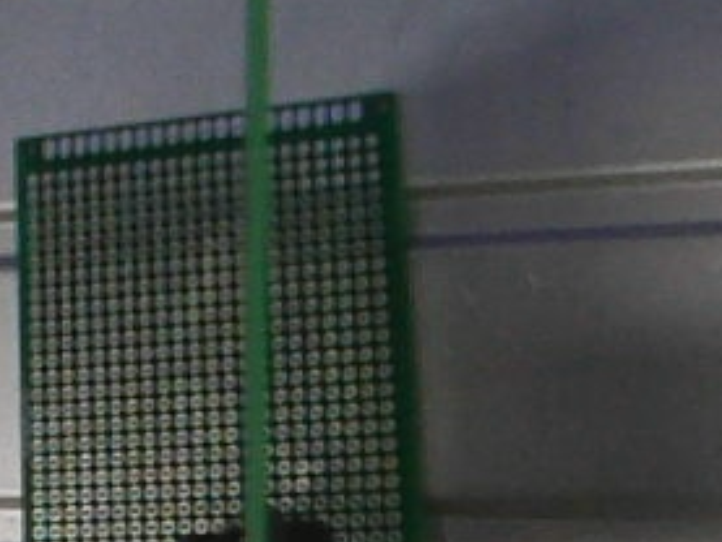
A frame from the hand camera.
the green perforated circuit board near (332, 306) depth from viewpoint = 185 mm
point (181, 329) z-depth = 189 mm
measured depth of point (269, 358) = 185 mm
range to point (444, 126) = 188 mm
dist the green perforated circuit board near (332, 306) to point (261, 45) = 50 mm
